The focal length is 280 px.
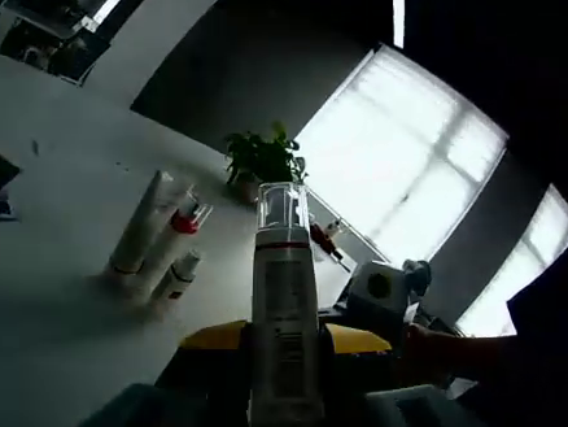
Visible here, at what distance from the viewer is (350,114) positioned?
2.606 metres

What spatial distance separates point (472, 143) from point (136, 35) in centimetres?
354.1

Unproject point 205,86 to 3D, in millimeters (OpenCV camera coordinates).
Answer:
(-964, -1568, 3027)

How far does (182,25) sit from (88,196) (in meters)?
2.896

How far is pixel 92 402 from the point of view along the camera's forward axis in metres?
0.161

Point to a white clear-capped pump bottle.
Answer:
(284, 319)

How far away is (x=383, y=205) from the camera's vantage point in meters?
2.454

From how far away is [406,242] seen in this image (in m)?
2.359

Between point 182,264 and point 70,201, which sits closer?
point 182,264

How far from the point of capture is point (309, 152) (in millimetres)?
2721

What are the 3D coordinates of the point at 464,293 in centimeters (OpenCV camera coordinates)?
(171.0, 77.2, 209.2)

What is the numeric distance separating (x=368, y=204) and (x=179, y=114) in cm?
248.2

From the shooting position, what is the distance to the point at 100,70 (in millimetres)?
2003

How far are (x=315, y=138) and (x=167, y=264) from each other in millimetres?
2550

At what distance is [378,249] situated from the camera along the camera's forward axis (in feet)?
7.957

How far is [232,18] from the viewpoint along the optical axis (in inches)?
119.85

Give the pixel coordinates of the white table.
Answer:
[9,319]

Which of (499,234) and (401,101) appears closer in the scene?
(499,234)

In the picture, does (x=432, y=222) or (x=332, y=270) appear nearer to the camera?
(x=332, y=270)
